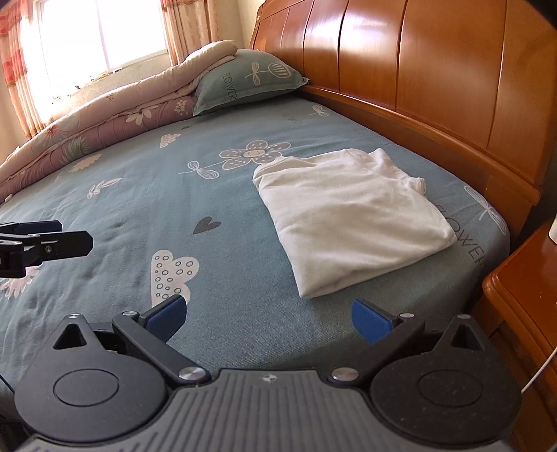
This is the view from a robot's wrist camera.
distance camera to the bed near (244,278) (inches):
11.3
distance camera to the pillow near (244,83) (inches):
32.6
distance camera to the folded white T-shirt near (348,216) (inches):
11.3
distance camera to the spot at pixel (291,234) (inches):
11.1
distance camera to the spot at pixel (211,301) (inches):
10.5
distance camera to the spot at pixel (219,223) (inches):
14.7
